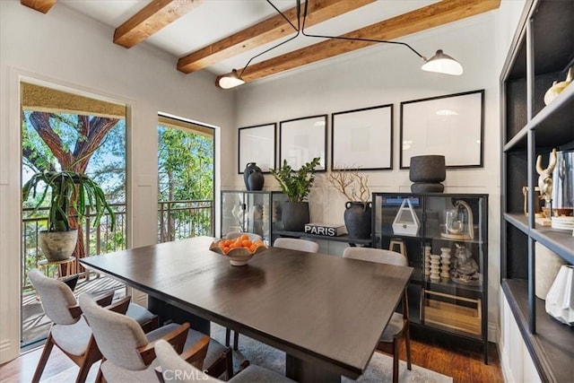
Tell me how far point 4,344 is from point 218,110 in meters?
3.18

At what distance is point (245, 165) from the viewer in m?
4.10

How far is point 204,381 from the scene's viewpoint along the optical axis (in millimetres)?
741

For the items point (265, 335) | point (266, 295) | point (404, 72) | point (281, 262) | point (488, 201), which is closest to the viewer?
point (265, 335)

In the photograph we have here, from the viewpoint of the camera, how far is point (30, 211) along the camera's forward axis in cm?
291

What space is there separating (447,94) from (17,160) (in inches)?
147

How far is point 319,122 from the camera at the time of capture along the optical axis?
11.1 feet

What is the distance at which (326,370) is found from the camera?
4.02 ft

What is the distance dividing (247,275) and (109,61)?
102 inches

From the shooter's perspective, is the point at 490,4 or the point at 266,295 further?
the point at 490,4

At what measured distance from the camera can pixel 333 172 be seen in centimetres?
326

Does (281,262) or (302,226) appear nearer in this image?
(281,262)

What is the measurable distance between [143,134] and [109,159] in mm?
787

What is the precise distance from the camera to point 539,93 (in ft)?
5.56

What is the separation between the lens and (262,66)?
10.9 ft

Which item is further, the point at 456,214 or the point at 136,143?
the point at 136,143

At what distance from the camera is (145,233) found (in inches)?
119

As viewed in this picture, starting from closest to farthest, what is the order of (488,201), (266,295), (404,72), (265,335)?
(265,335)
(266,295)
(488,201)
(404,72)

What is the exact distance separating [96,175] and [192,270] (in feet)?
8.65

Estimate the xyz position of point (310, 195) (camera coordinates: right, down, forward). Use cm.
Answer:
(30, 6, 344)

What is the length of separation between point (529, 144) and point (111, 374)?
7.00ft

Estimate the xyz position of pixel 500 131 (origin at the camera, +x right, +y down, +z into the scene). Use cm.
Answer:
(173, -49, 222)

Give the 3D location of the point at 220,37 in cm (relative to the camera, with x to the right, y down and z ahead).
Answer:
(-69, -160, 284)
